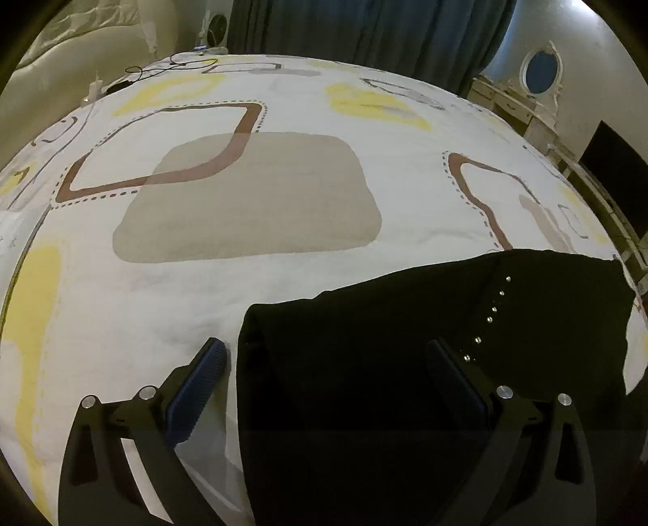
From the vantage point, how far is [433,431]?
8.0 cm

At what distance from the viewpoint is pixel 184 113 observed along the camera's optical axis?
0.252 m

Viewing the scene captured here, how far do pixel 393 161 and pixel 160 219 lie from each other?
8.82 inches

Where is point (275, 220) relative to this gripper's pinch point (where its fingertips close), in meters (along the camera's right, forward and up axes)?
(-0.033, 0.025, 0.067)

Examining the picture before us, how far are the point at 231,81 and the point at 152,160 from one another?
35.8 centimetres

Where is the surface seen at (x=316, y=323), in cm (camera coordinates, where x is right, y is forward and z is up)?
(-0.4, 10.5, -2.3)

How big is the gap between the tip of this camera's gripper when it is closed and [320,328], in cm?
2.9

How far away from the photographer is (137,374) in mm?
83

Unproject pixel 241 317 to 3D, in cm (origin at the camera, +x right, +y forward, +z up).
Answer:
(-4.1, 11.4, -2.3)

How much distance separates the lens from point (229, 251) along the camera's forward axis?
135 mm

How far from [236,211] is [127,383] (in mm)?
124

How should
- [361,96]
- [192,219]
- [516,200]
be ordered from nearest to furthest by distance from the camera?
[192,219] → [516,200] → [361,96]

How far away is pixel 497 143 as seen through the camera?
19.12 inches

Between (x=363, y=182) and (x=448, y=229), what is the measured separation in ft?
0.268

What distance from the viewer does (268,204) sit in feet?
0.536

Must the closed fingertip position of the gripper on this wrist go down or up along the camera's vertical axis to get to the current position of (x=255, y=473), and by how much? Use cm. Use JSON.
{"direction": "down", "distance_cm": 4.2}

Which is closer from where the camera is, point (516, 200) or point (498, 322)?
point (498, 322)

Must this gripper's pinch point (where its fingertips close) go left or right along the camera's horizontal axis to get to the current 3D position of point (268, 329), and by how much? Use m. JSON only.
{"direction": "left", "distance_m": 0.024}

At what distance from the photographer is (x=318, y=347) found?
3.90 inches

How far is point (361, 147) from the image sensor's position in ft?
0.795

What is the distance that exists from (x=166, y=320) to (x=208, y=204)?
87 millimetres

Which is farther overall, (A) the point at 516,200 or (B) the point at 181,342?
(A) the point at 516,200

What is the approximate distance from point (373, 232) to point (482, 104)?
9.696 feet

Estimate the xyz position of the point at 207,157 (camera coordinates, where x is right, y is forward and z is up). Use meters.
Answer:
(-0.107, 0.189, 0.102)

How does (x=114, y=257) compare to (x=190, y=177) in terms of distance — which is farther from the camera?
(x=190, y=177)

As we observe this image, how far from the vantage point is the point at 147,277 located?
113mm

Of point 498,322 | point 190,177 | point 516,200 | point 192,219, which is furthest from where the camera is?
point 516,200
